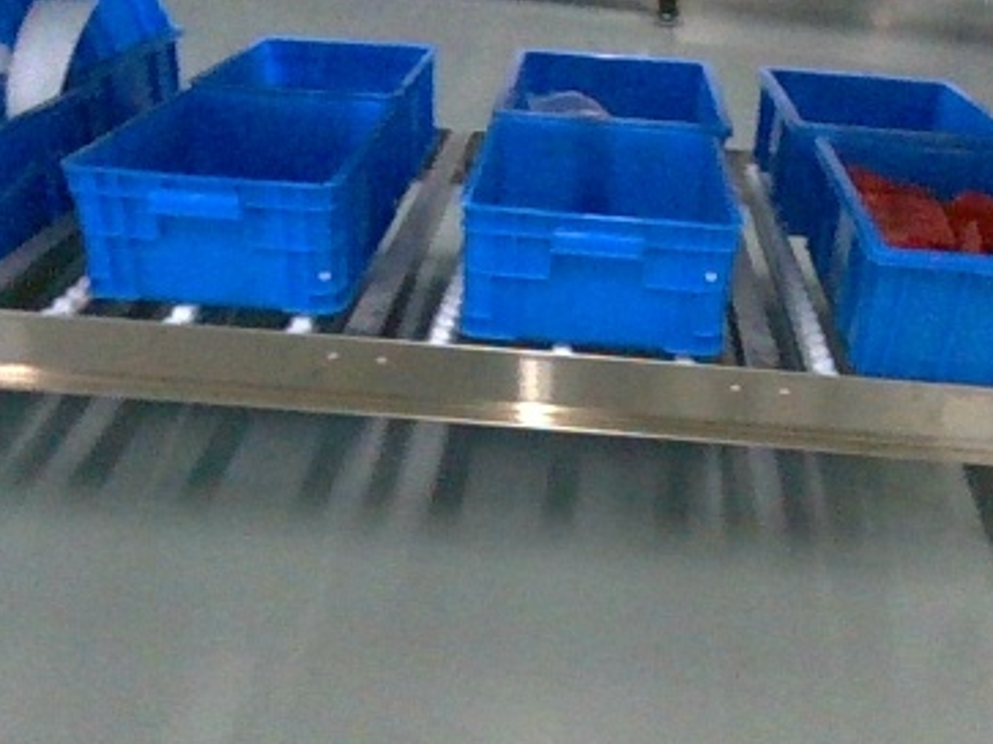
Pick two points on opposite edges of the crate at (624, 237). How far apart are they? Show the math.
Real size ≈ 31.4 cm
Opposite edges: (466, 226), (737, 245)
Size in the image = √((737 − 466)² + (245 − 226)²) = 272 px
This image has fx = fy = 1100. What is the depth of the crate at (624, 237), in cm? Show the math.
Distance = focal length × real size ÷ size in the image = 1100 × 31.4 ÷ 272 = 127.0 cm
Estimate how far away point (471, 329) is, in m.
1.348
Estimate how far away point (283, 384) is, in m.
1.322
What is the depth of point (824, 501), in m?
1.722
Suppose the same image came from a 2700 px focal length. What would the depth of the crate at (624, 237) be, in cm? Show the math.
Distance = focal length × real size ÷ size in the image = 2700 × 31.4 ÷ 272 = 311.7 cm
